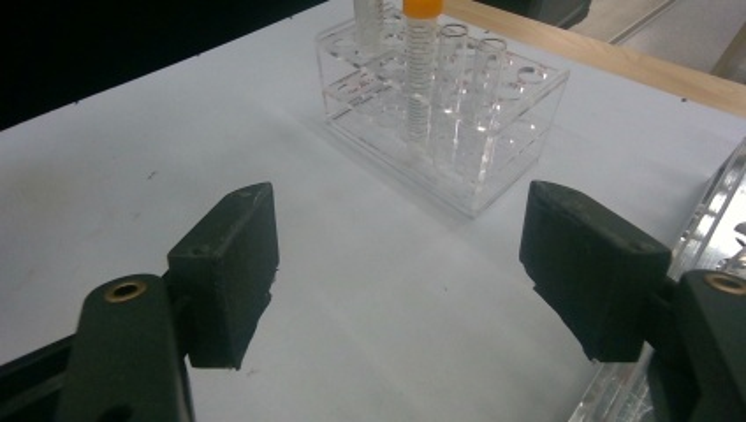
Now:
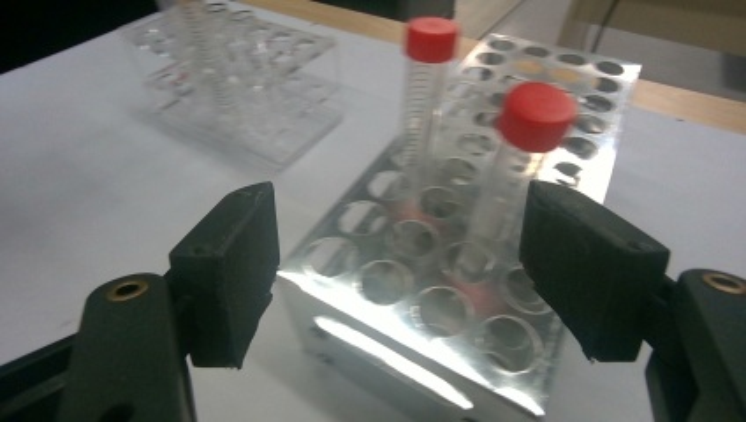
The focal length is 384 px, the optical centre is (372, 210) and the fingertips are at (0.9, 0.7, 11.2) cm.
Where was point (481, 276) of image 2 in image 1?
out of view
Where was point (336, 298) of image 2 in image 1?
out of view
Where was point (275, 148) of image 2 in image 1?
[469, 190]
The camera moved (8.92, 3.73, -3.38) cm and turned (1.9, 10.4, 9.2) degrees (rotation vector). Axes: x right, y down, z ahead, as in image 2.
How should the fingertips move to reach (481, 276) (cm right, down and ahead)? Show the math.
Match in image 1: out of view, so can't triangulate
Depth by eye ≈ 14.3 cm
Right of the camera = (x - centre x) × depth / focal length = (481 - 372) × 14.3 / 384 = 4.1 cm
Down from the camera = (y - centre y) × depth / focal length = (276 - 210) × 14.3 / 384 = 2.5 cm
From the fingertips = (right, down, depth) - fingertips = (4.1, 2.5, 14.3) - (0.9, 0.7, 11.2) = (3.2, 1.8, 3.1) cm
Is that point where the fingertips would close? no
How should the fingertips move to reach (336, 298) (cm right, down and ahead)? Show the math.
Match in image 1: out of view, so can't triangulate
Depth by eye ≈ 13.9 cm
Right of the camera = (x - centre x) × depth / focal length = (336 - 372) × 13.9 / 384 = -1.3 cm
Down from the camera = (y - centre y) × depth / focal length = (298 - 210) × 13.9 / 384 = 3.2 cm
From the fingertips = (right, down, depth) - fingertips = (-1.3, 3.2, 13.9) - (0.9, 0.7, 11.2) = (-2.2, 2.5, 2.7) cm
Is that point where the fingertips would close? no
